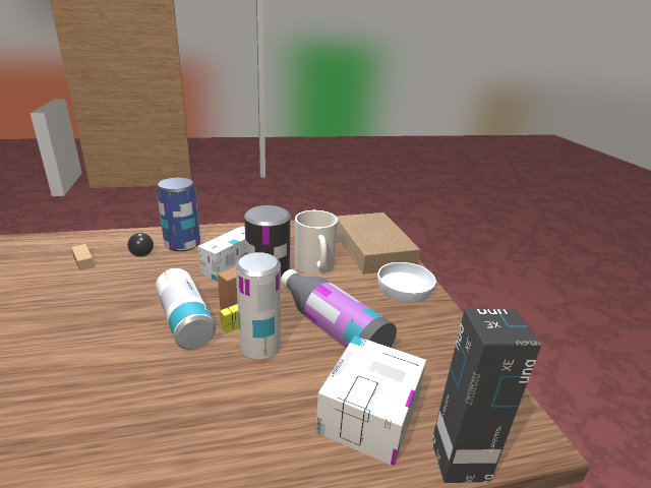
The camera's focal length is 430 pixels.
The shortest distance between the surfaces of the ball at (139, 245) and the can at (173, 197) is 2.1 cm.
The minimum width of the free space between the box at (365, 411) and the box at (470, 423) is 2.7 cm.
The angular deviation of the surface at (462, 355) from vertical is 0 deg.
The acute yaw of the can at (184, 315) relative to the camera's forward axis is 31 deg.
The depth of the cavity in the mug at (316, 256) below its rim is 8.6 cm.
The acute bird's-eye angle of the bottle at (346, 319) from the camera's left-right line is 49 deg.
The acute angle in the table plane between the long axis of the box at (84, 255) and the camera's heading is 37 deg.
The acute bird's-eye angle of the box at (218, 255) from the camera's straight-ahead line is 33 deg.
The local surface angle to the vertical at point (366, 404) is 90 deg.
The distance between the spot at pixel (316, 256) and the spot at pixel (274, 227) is 10.1 cm.
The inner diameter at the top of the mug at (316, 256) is 6.7 cm.
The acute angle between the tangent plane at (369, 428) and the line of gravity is 0 deg.
